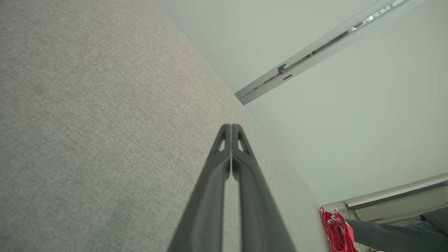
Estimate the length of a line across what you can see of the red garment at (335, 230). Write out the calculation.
Physical size ≈ 7.3 cm
Endpoints: (326, 233), (350, 226)
Apparent size = √((350 − 326)² + (233 − 226)²) = 25 px
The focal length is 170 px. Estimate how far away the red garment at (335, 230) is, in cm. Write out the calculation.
Distance from the camera = focal length × physical size / apparent size = 170 × 7.3 / 25 = 49.6 cm
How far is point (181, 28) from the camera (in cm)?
66.6
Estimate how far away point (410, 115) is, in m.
0.708
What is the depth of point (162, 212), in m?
0.169
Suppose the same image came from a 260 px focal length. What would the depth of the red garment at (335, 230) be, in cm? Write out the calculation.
Distance from the camera = focal length × physical size / apparent size = 260 × 7.3 / 25 = 75.9 cm
